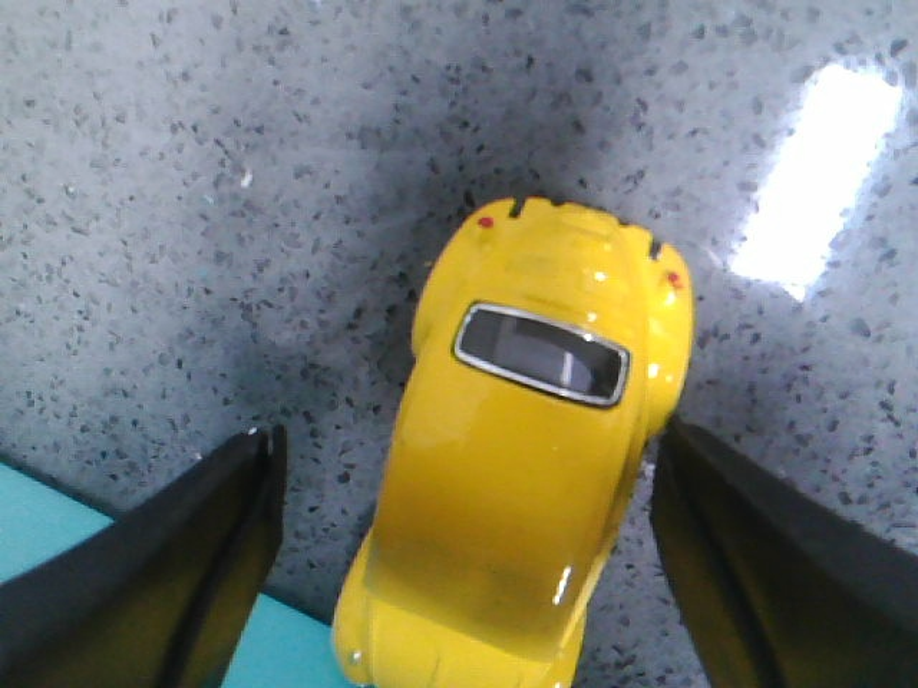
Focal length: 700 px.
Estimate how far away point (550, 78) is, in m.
0.126
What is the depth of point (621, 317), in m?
0.106
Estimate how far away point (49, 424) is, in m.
0.169
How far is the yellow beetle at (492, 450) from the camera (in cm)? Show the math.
Physical size ≈ 3.8 cm
Endpoints: (396, 424), (632, 488)
Size in the image = √((632 − 396)² + (488 − 424)²) = 245 px
Depth = focal length × physical size ÷ size in the image = 700 × 3.8 ÷ 245 = 10.9 cm
